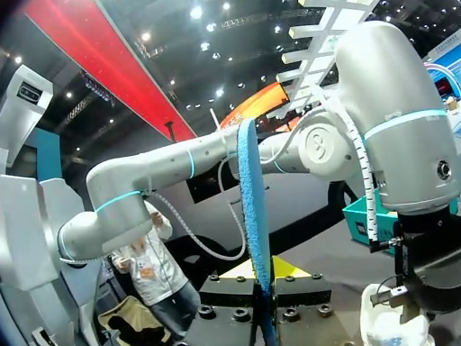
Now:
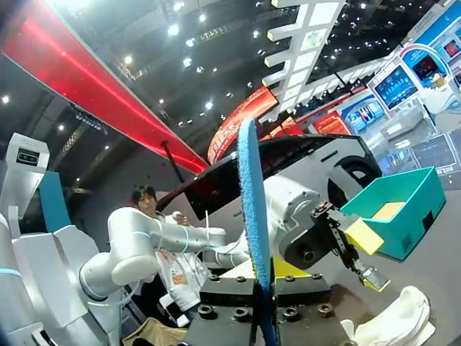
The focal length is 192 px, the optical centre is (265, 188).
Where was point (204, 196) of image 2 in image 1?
[201, 182]
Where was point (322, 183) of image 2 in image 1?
[323, 185]
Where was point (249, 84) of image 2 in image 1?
[263, 78]
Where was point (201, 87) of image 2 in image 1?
[214, 74]
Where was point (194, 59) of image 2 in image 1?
[211, 44]
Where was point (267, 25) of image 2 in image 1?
[290, 23]
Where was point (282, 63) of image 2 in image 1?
[298, 62]
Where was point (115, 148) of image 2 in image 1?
[120, 122]
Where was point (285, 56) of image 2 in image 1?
[303, 55]
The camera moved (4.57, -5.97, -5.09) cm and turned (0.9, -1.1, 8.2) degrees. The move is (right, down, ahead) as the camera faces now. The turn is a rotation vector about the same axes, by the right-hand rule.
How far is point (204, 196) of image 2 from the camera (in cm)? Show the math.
Same point in image 1: (201, 182)
Lens distortion: small
With the camera's turn undone = (201, 182) rotated by (-0.9, 1.1, -8.2) degrees = (205, 194)
Parallax in y = 194 − 196 = -2 px, too small to triangulate
Estimated depth ≈ 275.6 cm
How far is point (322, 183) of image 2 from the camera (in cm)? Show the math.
Same point in image 1: (323, 185)
Lens distortion: small
With the camera's turn undone = (323, 185) rotated by (-0.9, 1.1, -8.2) degrees = (326, 179)
Parallax in x = 326 − 322 = 4 px, too small to triangulate
Estimated depth ≈ 279.2 cm
